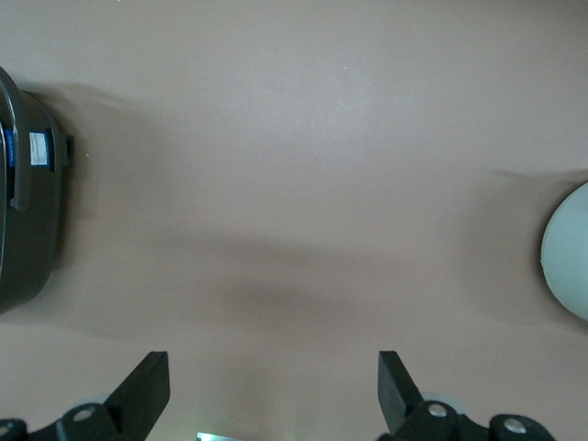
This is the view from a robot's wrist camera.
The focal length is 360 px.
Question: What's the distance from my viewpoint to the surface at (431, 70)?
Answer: 0.539 m

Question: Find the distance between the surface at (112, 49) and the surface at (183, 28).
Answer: 0.117 m

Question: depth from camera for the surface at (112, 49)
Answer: 0.551 m

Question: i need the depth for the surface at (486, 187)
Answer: 0.566 m

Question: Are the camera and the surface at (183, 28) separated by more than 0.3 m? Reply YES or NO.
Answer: YES

